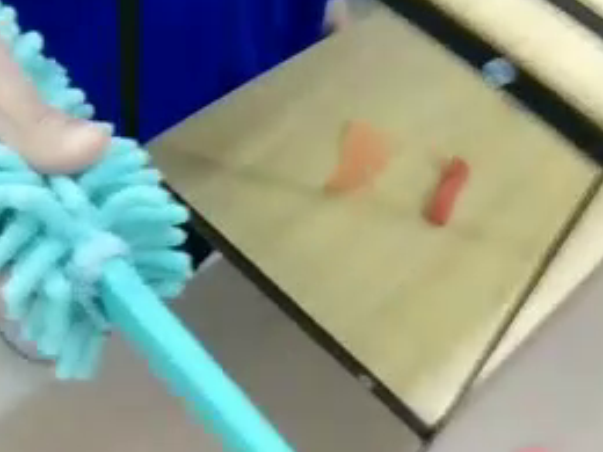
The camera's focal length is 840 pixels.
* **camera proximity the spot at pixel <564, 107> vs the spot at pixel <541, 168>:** the spot at pixel <564, 107>
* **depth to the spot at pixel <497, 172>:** 43.5cm
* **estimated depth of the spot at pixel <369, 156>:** 42.9cm
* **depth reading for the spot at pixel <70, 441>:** 48.1cm
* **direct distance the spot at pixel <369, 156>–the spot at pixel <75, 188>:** 20.4cm
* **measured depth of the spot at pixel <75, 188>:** 25.6cm
